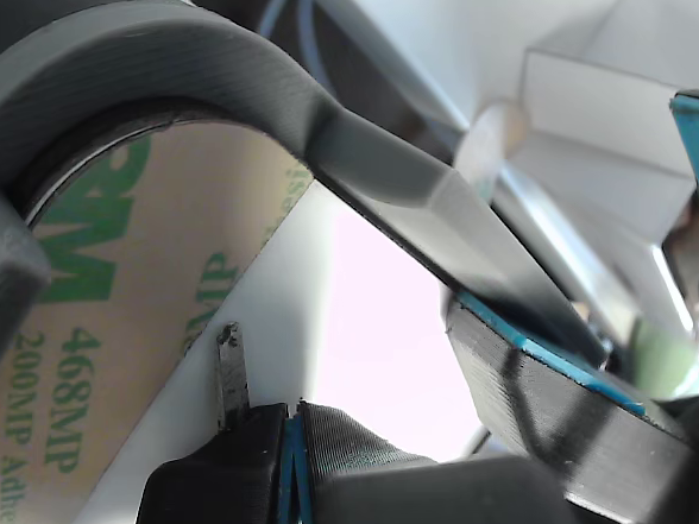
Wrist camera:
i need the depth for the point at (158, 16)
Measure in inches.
3.5 in
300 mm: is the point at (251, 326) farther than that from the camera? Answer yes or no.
No
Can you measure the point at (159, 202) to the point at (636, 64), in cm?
25.8 cm
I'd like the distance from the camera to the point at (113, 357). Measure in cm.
9.8 cm
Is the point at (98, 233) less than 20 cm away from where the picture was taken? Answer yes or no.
Yes
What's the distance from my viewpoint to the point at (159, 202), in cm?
9.1 cm
